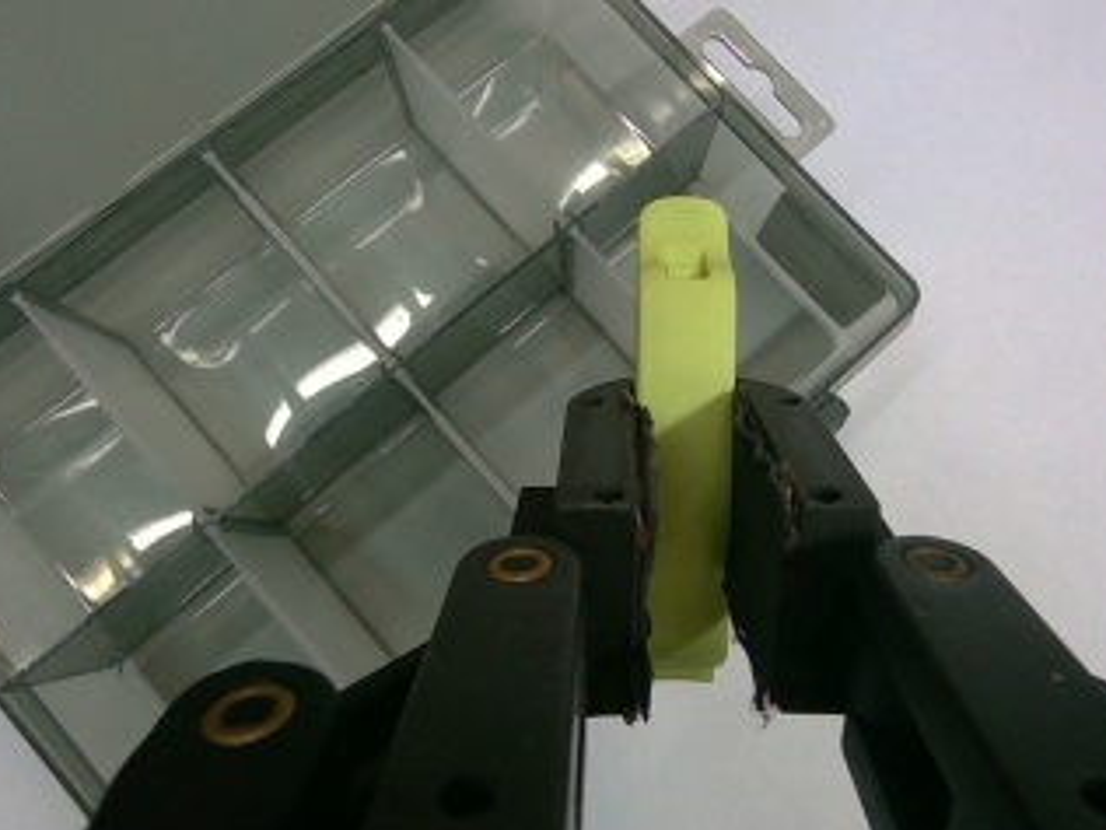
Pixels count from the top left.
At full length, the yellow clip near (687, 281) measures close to 58 millimetres.
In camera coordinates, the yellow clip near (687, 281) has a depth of 87 millimetres.
